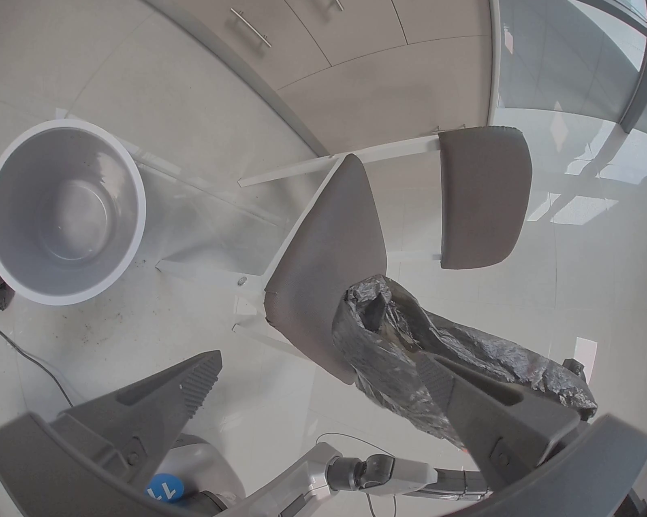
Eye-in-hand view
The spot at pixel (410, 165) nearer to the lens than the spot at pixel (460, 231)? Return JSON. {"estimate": false}
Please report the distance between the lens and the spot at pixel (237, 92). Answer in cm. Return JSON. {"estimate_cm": 57.1}
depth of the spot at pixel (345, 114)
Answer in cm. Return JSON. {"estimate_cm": 67.1}
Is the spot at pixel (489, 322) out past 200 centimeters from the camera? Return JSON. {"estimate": false}
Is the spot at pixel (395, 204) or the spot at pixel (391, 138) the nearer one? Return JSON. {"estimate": "spot at pixel (391, 138)"}
